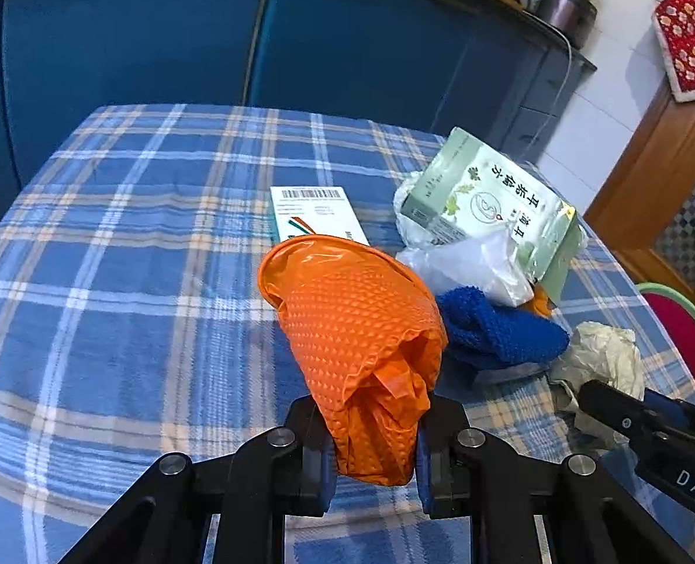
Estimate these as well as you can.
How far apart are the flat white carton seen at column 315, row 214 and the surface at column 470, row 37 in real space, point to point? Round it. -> 70 cm
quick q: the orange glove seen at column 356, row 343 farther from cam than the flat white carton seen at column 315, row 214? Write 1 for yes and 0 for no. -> 0
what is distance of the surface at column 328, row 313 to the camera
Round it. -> 10 cm
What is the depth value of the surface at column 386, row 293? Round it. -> 10 cm
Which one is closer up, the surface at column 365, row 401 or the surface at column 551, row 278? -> the surface at column 365, row 401
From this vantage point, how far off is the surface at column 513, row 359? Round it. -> 14 cm
